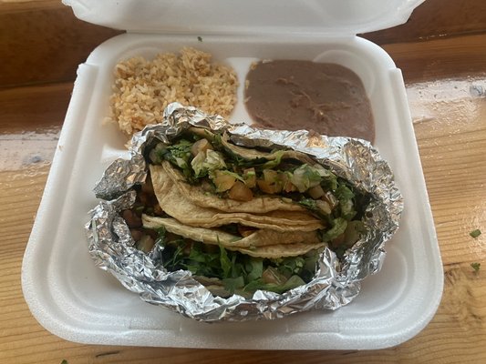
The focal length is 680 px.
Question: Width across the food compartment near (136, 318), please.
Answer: around 0.222 m

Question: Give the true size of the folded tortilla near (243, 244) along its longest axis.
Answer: around 0.098 m

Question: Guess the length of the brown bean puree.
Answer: around 0.089 m

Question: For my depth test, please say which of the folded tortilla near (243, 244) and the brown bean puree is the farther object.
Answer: the brown bean puree

